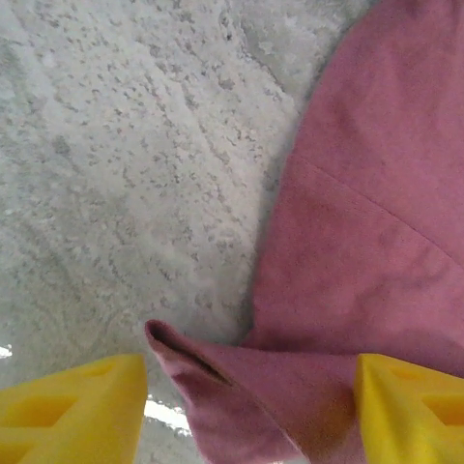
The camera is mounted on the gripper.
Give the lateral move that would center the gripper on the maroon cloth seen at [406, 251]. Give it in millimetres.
right: 49 millimetres

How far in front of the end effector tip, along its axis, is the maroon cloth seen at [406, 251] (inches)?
1.5 inches

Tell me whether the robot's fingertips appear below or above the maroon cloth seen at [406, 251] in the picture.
below

